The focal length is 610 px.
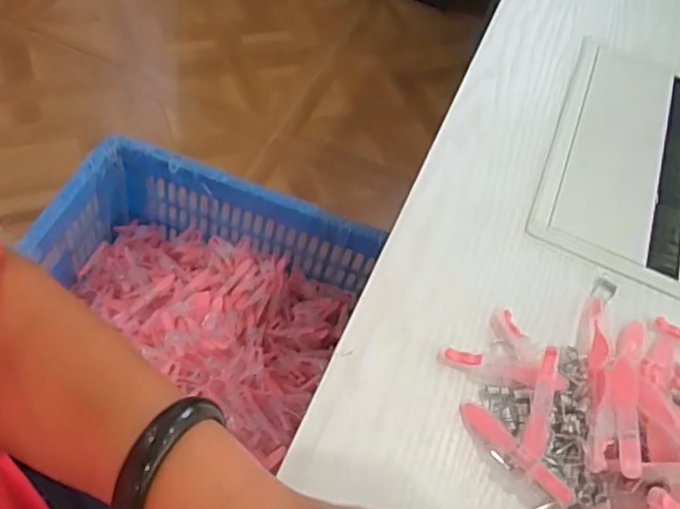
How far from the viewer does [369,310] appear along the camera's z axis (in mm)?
427

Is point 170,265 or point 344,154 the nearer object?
point 170,265

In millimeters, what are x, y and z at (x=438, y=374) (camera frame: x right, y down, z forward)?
(63, 80, 413)

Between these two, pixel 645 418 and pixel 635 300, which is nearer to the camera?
pixel 645 418

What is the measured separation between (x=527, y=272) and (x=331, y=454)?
0.217 meters

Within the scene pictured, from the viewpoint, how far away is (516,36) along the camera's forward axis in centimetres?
67.4

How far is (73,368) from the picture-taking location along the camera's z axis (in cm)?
27.1

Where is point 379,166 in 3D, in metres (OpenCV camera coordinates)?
(0.092, -0.223, 1.602)

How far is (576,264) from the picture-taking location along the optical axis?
1.635 feet

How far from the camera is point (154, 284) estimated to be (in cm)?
90.9

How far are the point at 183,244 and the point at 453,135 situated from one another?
0.565 metres

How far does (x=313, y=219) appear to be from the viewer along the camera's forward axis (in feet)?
2.978

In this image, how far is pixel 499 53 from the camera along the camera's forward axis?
650mm

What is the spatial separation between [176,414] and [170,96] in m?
1.516

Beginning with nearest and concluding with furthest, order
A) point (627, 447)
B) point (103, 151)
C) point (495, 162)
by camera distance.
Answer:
point (627, 447)
point (495, 162)
point (103, 151)

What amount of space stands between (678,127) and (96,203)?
75.4 cm

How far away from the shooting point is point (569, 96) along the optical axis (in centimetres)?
63.6

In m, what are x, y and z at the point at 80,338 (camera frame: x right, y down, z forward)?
(-0.127, 0.041, 0.284)

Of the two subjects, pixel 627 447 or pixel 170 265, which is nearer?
pixel 627 447

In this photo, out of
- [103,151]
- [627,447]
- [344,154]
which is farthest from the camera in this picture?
[344,154]

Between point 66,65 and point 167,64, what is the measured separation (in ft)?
0.867

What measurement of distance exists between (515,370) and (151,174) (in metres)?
0.672

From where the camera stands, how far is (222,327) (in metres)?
0.838
